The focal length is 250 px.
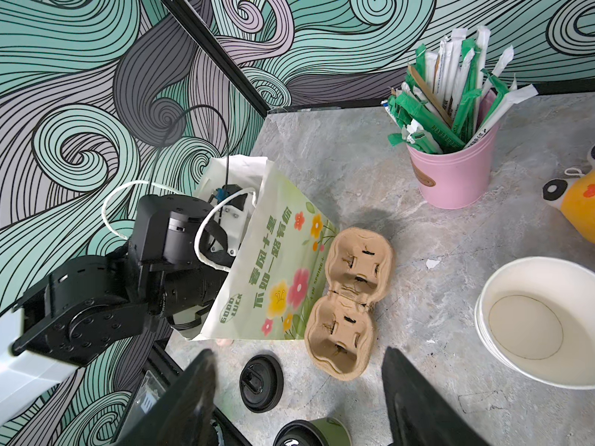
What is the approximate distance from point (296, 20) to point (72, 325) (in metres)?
0.602

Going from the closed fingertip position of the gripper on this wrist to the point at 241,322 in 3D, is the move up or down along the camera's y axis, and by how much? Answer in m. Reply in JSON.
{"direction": "down", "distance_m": 0.069}

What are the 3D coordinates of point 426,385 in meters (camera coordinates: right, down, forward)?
(0.042, 0.049, 0.081)

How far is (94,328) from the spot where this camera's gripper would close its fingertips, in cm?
21.6

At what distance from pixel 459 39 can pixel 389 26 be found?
0.236m

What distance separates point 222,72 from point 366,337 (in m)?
0.728

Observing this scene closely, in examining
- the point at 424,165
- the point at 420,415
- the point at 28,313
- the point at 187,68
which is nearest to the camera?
the point at 420,415

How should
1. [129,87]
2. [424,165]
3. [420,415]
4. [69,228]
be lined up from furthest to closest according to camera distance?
[129,87] → [69,228] → [424,165] → [420,415]

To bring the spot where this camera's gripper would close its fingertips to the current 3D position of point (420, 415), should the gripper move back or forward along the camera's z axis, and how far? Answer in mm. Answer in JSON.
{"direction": "back", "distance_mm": 17}

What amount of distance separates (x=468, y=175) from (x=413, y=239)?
0.447 ft

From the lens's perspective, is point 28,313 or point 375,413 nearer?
point 28,313

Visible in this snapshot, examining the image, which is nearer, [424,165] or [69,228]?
[424,165]

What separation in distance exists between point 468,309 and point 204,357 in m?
0.409

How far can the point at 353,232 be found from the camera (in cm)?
42.4

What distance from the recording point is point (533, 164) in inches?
15.32

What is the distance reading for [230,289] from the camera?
11.47 inches

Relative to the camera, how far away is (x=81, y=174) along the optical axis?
516mm

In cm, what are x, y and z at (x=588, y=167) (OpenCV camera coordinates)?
(41.3, -7.4, 35.2)

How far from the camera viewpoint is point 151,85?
1.910 feet

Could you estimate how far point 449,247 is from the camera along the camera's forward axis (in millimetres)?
410

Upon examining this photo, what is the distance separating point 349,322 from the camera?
0.422 metres

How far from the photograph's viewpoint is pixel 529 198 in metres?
0.377

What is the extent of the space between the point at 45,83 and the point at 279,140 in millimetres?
489

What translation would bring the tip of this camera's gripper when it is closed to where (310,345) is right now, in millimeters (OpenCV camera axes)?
(23, 138, 318)

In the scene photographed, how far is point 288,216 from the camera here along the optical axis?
35.8 cm

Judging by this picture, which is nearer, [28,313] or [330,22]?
[28,313]

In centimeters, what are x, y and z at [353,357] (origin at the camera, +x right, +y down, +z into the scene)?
(9.1, 20.1, 40.5)
